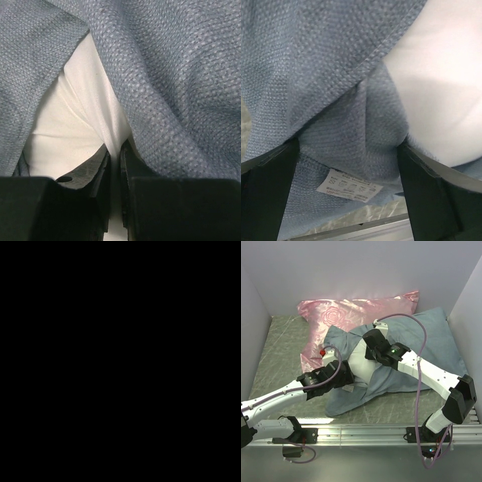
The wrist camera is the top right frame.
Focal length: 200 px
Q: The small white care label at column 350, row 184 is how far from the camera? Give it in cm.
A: 16.1 centimeters
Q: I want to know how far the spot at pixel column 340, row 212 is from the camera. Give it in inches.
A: 7.3 inches
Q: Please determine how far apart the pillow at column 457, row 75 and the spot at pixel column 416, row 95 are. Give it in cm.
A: 2.9 centimeters
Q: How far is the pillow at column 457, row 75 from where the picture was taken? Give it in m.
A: 0.128 meters
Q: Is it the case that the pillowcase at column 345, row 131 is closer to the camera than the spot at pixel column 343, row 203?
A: Yes
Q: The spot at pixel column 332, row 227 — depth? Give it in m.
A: 0.302 meters
